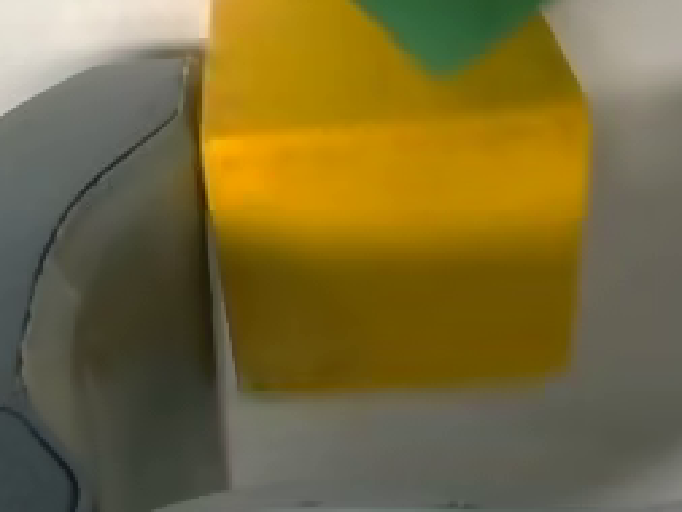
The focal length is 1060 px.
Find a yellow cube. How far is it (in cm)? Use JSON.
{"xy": [394, 206], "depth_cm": 10.9}
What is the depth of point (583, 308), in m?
0.172
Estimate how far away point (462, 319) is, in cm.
11.3
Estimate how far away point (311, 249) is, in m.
0.111
